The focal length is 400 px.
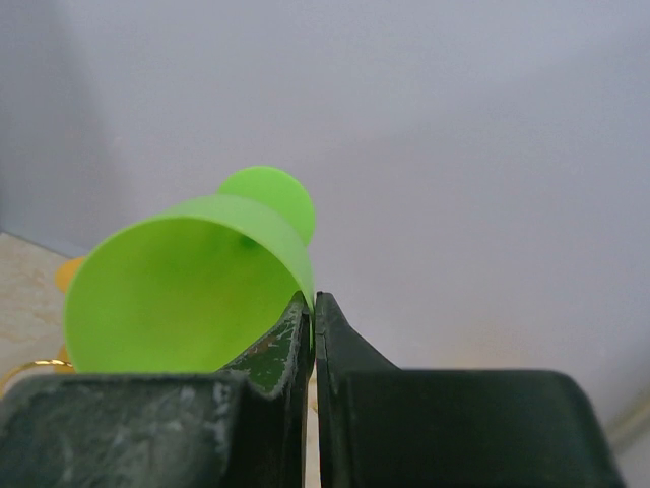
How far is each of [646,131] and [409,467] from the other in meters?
0.601

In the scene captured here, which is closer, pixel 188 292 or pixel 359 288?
pixel 188 292

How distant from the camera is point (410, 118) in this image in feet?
1.718

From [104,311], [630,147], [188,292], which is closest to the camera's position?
[104,311]

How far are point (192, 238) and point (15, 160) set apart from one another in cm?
73.4

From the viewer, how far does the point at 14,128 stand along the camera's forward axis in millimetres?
668

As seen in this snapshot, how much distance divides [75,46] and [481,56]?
567 mm

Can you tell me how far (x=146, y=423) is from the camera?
0.032 meters

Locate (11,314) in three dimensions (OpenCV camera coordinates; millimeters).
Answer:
(-482, 104, 605)

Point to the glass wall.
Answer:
(174, 284)

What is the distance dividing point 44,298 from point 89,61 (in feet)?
1.256

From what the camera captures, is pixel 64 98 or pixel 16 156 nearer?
pixel 64 98

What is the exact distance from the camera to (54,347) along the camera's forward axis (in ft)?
1.909

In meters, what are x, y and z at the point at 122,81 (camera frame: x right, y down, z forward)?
(-0.302, -0.246, 0.587)

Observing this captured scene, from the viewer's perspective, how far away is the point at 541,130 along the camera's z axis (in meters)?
0.495

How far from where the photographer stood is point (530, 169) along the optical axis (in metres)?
0.520

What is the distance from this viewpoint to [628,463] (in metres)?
0.643

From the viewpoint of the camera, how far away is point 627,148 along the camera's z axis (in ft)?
1.586
